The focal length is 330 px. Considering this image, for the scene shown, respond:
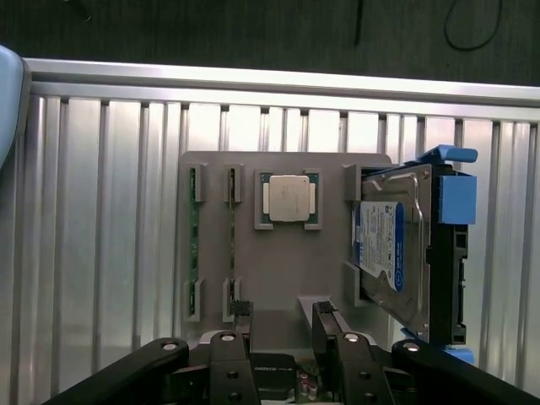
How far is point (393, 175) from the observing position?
0.23 m

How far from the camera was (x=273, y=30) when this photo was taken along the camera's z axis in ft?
3.86

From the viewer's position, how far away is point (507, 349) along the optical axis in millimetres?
345

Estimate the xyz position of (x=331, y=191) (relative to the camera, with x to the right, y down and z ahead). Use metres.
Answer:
(0.061, -0.014, 0.329)

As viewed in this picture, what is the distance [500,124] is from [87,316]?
1.530ft

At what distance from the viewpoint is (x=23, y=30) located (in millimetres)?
1139

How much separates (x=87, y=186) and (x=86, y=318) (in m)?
0.13

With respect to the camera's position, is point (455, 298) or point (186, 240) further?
point (186, 240)

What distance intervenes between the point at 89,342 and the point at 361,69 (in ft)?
3.88

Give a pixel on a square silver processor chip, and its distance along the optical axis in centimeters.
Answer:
(288,200), 31.3 centimeters

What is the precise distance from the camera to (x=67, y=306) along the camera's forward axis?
0.33 m

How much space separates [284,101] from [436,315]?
0.24 meters

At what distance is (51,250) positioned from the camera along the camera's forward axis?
0.33 meters

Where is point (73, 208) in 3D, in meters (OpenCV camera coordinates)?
(-0.195, 0.002, 0.328)

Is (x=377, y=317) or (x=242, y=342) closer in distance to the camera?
(x=242, y=342)

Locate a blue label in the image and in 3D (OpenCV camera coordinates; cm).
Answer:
[383,245], at (8.4, 2.9, 24.5)

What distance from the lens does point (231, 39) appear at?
3.832 feet

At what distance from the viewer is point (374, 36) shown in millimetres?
1193

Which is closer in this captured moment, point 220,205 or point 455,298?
point 455,298
